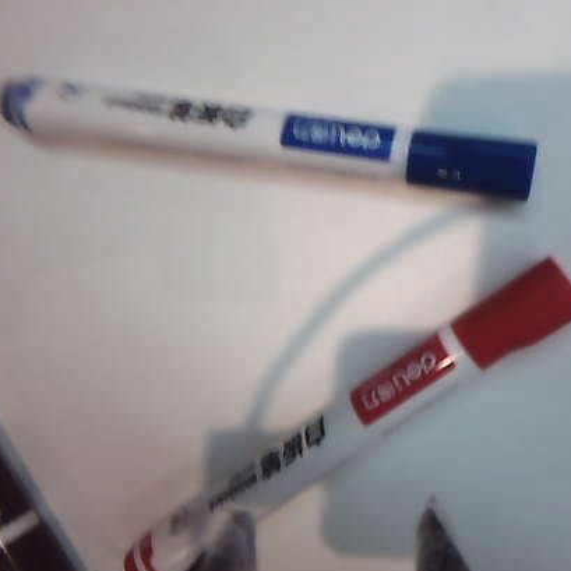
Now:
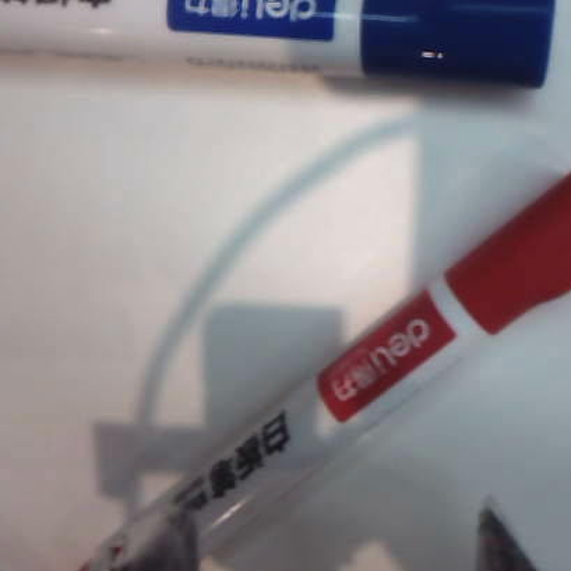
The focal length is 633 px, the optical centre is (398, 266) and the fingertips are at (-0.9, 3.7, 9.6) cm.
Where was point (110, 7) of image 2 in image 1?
[243, 131]
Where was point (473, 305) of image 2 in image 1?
[470, 346]
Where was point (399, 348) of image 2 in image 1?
[414, 373]
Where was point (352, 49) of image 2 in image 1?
[401, 168]
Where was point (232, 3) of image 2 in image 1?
[324, 133]
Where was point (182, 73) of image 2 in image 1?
[288, 175]
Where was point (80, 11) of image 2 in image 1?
[223, 132]
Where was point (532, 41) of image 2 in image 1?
[521, 172]
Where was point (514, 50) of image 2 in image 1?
[508, 178]
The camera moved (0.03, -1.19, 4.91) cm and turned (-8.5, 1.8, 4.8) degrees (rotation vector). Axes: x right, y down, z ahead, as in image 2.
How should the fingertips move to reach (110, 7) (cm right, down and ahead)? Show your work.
Match in image 1: (243, 131)
Lens distortion: small
Corrected for the turn = (243, 131) rotated by (8.5, -1.8, -4.8) degrees = (199, 43)
Parallax in x = 199 - 110 = 89 px
Pixels from centre = 199 - 398 = -199 px
Depth = (focal length × move right - pixels from centre × move ahead) / parallax = (633 × 0.03 - (-199) × 4.91) / 89 = (18.99 - (-977.09)) / 89 = 996.08 / 89 = 11.2 cm
Right of the camera = (x - centre x) × depth / focal length = (110 - 398) × 11.2 / 633 = -5.1 cm
Down from the camera = (y - centre y) × depth / focal length = (7 - 266) × 11.2 / 633 = -4.6 cm
From the fingertips = (right, down, depth) - fingertips = (-5.1, -4.6, 11.2) - (-0.9, 3.7, 9.6) = (-4.2, -8.3, 1.6) cm
Is that point where the fingertips would close? no
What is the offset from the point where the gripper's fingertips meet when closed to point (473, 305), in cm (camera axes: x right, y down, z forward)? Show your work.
Match in image 1: (470, 346)
Lens distortion: small
Corrected for the turn = (470, 346) rotated by (8.5, -1.8, -4.8) degrees = (452, 246)
Parallax in y = 246 - 305 = -59 px
Pixels from centre = 246 - 266 = -20 px
Depth = (focal length × move down - pixels from centre × move ahead) / parallax = (633 × (-1.19) - (-20) × 4.91) / (-59) = (-753.27 - (-98.2)) / (-59) = -655.07 / (-59) = 11.1 cm
Right of the camera = (x - centre x) × depth / focal length = (473 - 398) × 11.1 / 633 = 1.3 cm
Down from the camera = (y - centre y) × depth / focal length = (305 - 266) × 11.1 / 633 = 0.7 cm
From the fingertips = (right, down, depth) - fingertips = (1.3, 0.7, 11.1) - (-0.9, 3.7, 9.6) = (2.2, -3.0, 1.5) cm
Is that point where the fingertips would close? no
